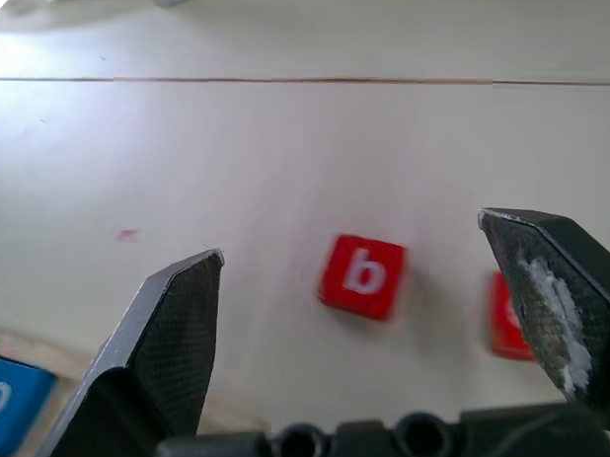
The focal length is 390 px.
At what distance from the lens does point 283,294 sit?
5.85 inches

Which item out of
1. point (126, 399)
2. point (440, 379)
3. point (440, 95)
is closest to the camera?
point (126, 399)

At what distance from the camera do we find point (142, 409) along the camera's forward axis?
64mm

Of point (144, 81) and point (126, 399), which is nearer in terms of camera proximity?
point (126, 399)

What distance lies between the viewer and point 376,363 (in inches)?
5.18

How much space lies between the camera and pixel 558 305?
71mm

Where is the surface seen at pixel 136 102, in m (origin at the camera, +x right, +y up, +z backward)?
(-0.110, 0.083, -0.252)

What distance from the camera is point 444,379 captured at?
0.416 feet

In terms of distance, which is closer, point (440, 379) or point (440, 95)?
point (440, 379)

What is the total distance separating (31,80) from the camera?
11.64 inches

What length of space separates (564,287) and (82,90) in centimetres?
31.4

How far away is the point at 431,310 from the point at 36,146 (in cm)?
25.6

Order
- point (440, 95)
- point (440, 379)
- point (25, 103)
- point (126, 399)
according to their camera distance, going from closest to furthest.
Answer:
point (126, 399) → point (440, 379) → point (440, 95) → point (25, 103)

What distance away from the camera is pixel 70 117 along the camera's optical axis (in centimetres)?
25.8

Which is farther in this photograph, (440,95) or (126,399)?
(440,95)

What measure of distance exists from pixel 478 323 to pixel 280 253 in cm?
7.8

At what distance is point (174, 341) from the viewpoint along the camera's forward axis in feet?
0.239

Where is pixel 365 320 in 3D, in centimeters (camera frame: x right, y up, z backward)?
(2.2, -3.3, -14.0)

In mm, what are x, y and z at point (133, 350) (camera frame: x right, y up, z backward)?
(-27, -20, -62)

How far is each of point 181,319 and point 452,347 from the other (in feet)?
0.313

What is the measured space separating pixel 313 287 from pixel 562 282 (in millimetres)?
91

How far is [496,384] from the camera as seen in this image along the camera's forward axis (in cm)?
12.5

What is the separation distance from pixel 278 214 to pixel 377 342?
7.0 cm
